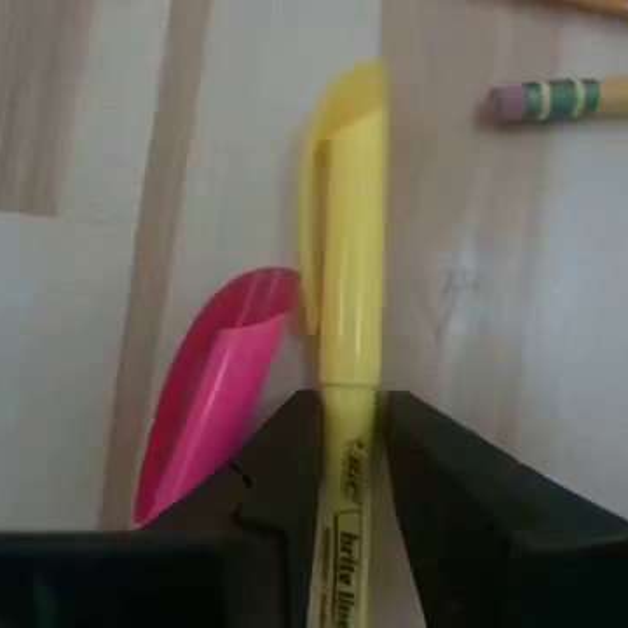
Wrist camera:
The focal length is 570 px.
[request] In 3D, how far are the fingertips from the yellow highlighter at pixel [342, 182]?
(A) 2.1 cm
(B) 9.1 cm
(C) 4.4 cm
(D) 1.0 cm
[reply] (C) 4.4 cm
